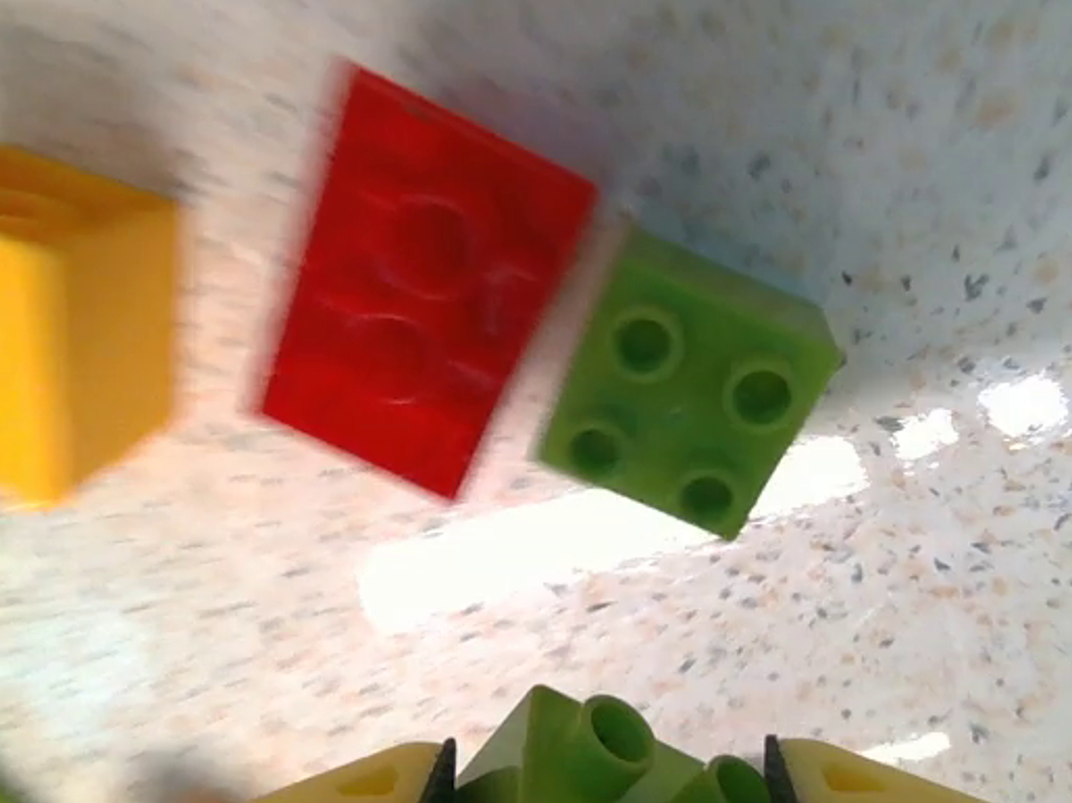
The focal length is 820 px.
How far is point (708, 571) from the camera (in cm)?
14.2
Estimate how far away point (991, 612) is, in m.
0.138
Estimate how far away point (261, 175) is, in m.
0.119
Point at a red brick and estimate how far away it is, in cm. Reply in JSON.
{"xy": [429, 277], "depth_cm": 9.9}
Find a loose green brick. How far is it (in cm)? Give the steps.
Pixel: (687, 381)
Edge pixels: (582, 343), (796, 435)
Size in pixels = √((796 - 582)² + (435 - 343)²) = 233 px
Physical size ≈ 3.0 cm
Depth = focal length · physical size / size in pixels = 820 · 3.0 / 233 = 10.6 cm
